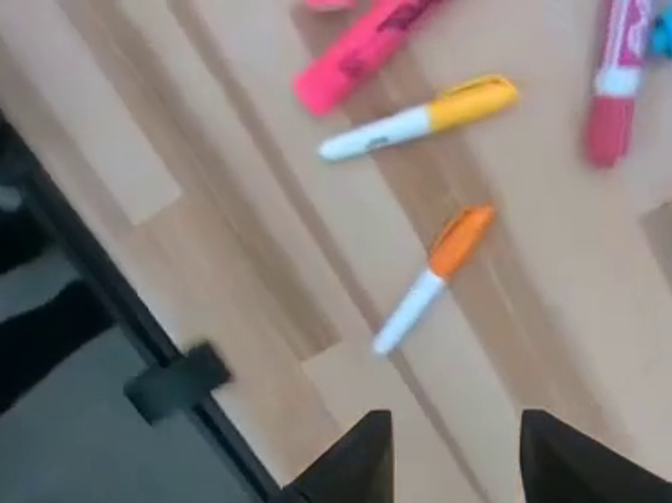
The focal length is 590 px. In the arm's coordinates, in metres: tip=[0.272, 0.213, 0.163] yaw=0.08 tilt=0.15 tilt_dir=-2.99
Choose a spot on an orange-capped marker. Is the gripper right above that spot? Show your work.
Orange-capped marker: at (453, 250)
Going straight down, the gripper lands at: (481, 239)
Error right in the picture ≈ -0.011 m
Error up in the picture ≈ -0.005 m
Picture right, in the arm's axes = (cos(yaw), sin(yaw)) = (cos(0.08), sin(0.08)) = (0.997, 0.080)
Picture up, in the arm's axes = (-sin(yaw), cos(yaw)) = (-0.080, 0.997)
Move = error right × picture right + error up × picture up = -0.011 × (0.997, 0.080) + (-0.005) × (-0.080, 0.997) = (-0.011, -0.006) m
New position = tip + move = (0.272, 0.213) + (-0.011, -0.006) = (0.261, 0.207) m
Distance to move = √((-0.011)² + (-0.006)²) = 0.013 m
Lined up (within 0.02 m)? 0.013 < 0.02, so yes
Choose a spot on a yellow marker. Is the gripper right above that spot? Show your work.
Yellow marker: at (484, 96)
Going straight down, the gripper lands at: (481, 239)
Error right in the picture ≈ -0.001 m
Error up in the picture ≈ 0.058 m
Picture right, in the arm's axes = (cos(yaw), sin(yaw)) = (cos(0.08), sin(0.08)) = (0.997, 0.080)
Picture up, in the arm's axes = (-sin(yaw), cos(yaw)) = (-0.080, 0.997)
Move = error right × picture right + error up × picture up = -0.001 × (0.997, 0.080) + 0.058 × (-0.080, 0.997) = (-0.006, 0.058) m
New position = tip + move = (0.272, 0.213) + (-0.006, 0.058) = (0.266, 0.271) m
Distance to move = √((-0.006)² + 0.058²) = 0.058 m
Lined up (within 0.02 m)? 0.058 ≥ 0.02, so no
